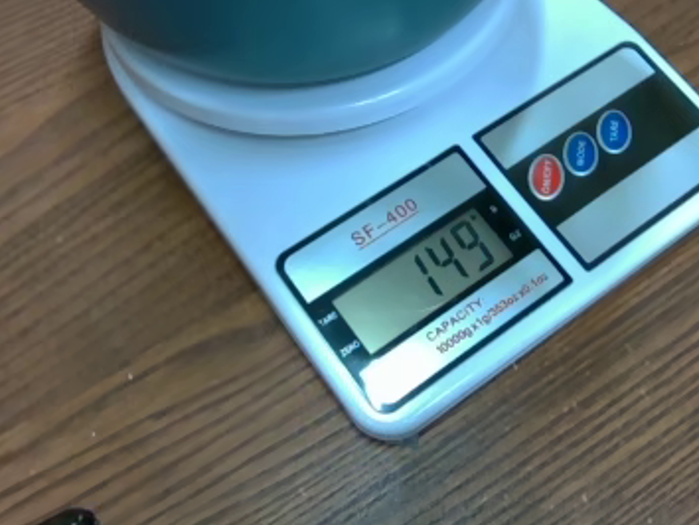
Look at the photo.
Straight-line distance, the white scale located at (443, 194) to the display located at (455, 253): 0.8 in.
Along its longest axis, the display measures 2.0 in.
The real width of the display is roughly 0.8 in.
